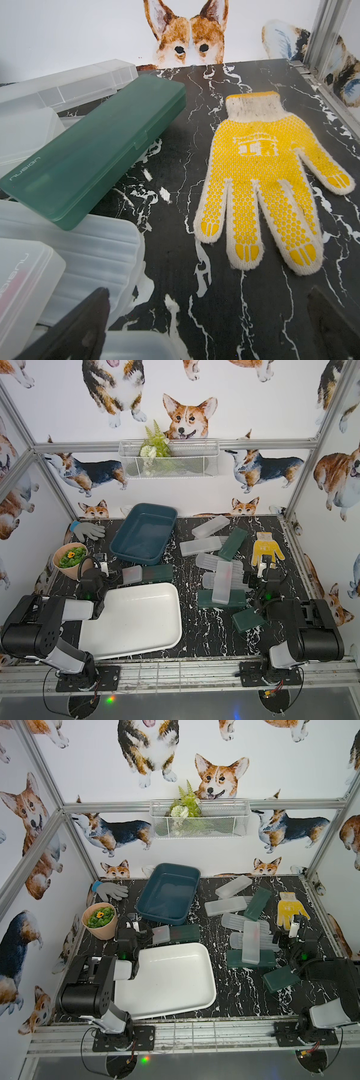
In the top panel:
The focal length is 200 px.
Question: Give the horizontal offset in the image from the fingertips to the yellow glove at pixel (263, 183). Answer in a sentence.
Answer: In the left-right direction, the yellow glove at pixel (263, 183) is displaced from the claw by 0.053 meters to the right.

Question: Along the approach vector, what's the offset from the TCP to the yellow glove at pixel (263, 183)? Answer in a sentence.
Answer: In the pointing direction, the distance still to close between the jaws and the yellow glove at pixel (263, 183) is 0.120 meters.

